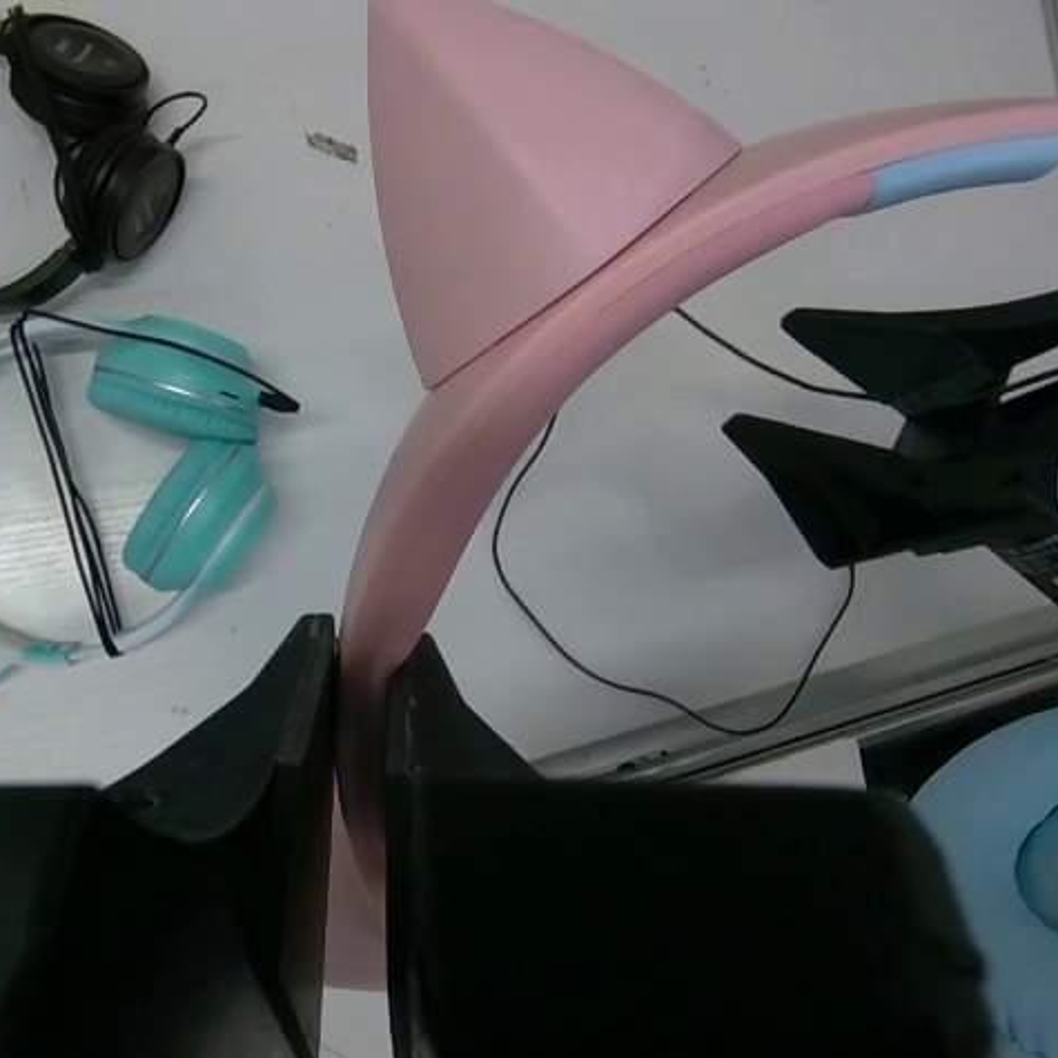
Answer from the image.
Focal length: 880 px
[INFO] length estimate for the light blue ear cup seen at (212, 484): 3 inches
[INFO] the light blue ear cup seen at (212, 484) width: 2 inches
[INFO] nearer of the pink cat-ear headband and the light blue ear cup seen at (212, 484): the pink cat-ear headband
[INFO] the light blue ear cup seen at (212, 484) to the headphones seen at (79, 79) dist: 8 inches
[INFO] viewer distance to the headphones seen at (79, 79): 17 inches
